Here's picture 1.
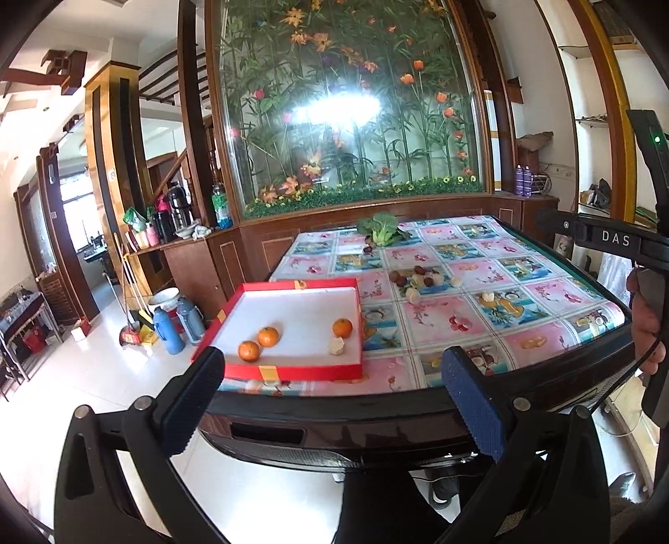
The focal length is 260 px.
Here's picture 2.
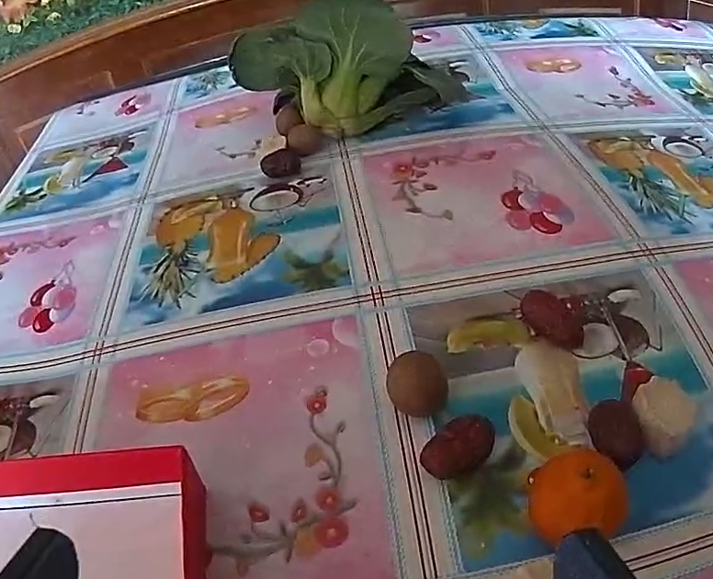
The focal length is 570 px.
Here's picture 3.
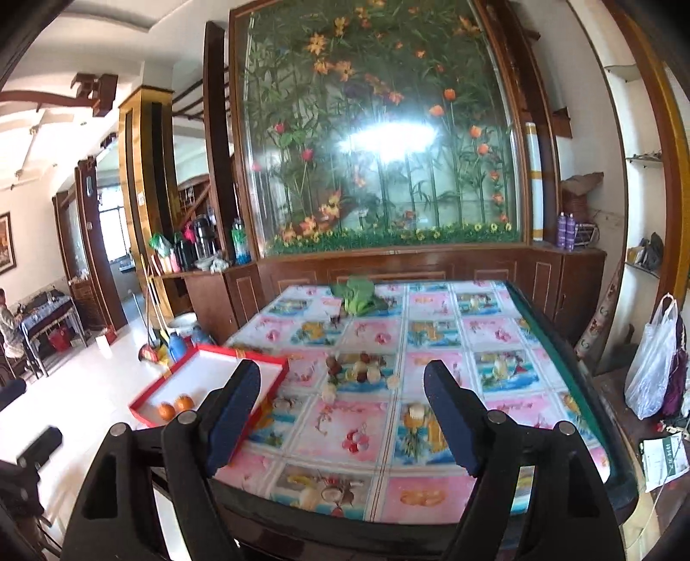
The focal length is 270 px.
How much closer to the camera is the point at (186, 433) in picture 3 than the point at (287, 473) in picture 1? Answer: 28.4 inches
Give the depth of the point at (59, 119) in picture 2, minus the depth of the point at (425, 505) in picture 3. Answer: 11.7 inches
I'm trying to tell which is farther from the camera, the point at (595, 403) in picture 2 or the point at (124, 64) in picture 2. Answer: the point at (124, 64) in picture 2
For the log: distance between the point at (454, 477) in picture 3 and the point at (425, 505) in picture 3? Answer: 2.1 inches
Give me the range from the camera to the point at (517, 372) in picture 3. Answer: 15.5 inches
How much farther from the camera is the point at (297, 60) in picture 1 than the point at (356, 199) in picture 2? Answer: 34.5 inches
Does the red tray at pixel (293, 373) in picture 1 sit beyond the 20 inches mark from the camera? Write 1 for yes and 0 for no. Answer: 0
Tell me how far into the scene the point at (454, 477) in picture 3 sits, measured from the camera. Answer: 9.6 inches
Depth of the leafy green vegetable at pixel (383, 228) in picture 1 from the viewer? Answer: 29.1 inches
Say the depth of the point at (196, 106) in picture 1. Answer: 52.6 inches
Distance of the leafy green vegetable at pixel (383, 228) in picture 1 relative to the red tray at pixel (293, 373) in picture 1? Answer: 21.1 inches
